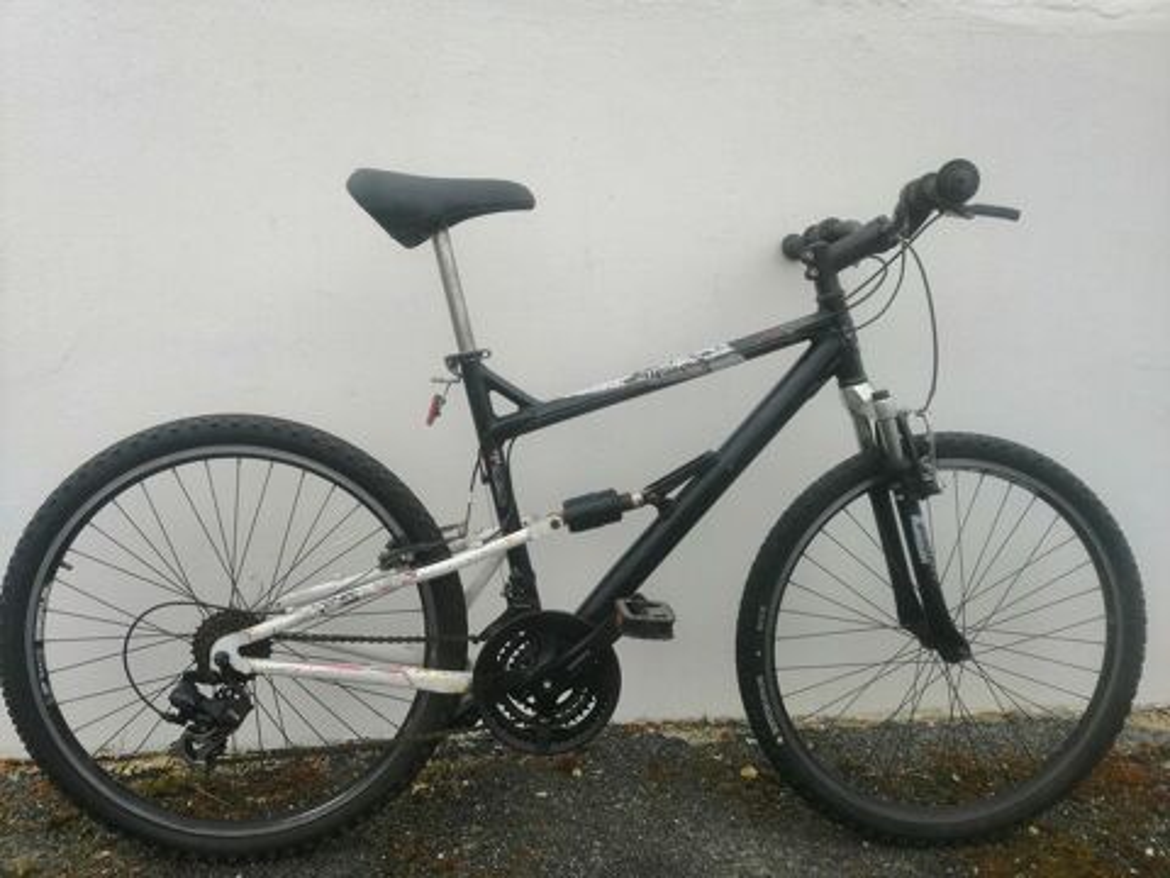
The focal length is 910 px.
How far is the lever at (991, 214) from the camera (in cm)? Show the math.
Endpoints: (954, 212), (1021, 216)
Actual size ≈ 8.6 cm
Apparent size = sqrt((1021 - 954)^2 + (216 - 212)^2) = 67 px
Distance = focal length * actual size / apparent size = 910 * 8.6 / 67 = 116.8 cm
